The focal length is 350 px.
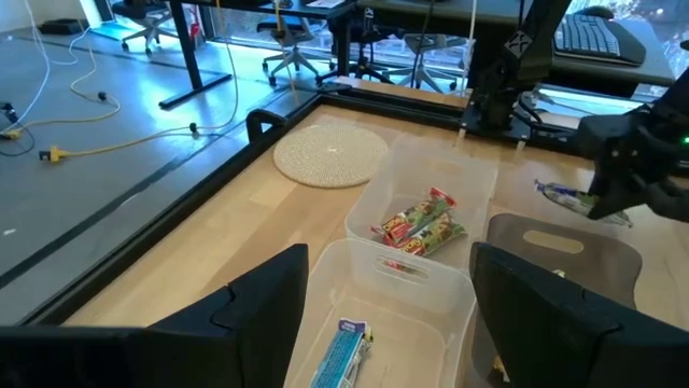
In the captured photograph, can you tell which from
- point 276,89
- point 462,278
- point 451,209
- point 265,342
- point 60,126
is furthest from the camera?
point 276,89

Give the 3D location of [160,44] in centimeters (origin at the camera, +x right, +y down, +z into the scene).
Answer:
(-234.1, -191.8, 432.9)

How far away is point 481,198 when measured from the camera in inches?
18.61

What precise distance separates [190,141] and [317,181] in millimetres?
2311

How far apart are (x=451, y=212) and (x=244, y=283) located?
1.478 ft

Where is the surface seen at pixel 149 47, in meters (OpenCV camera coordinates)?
(-2.390, -1.803, 4.156)

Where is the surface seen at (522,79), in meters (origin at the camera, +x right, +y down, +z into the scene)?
(0.286, -0.194, 0.566)

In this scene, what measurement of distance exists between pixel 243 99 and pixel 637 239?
314.6 cm

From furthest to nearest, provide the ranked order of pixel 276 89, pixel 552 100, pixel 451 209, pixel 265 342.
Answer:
1. pixel 276 89
2. pixel 552 100
3. pixel 451 209
4. pixel 265 342

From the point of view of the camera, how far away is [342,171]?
0.572 metres

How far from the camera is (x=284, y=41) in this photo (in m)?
3.341

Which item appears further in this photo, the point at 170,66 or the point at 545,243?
the point at 170,66

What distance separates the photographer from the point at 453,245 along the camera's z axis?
45.1cm

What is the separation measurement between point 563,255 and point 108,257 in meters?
0.515

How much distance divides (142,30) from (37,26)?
1368 millimetres

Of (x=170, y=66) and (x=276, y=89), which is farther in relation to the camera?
(x=170, y=66)

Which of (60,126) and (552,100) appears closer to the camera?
(552,100)

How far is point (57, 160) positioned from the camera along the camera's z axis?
233.3 cm

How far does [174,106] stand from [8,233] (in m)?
1.597

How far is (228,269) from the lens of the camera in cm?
41.6

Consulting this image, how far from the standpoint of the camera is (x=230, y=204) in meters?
0.510

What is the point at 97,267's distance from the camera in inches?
15.54

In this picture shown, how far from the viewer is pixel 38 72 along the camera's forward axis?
3.527 metres
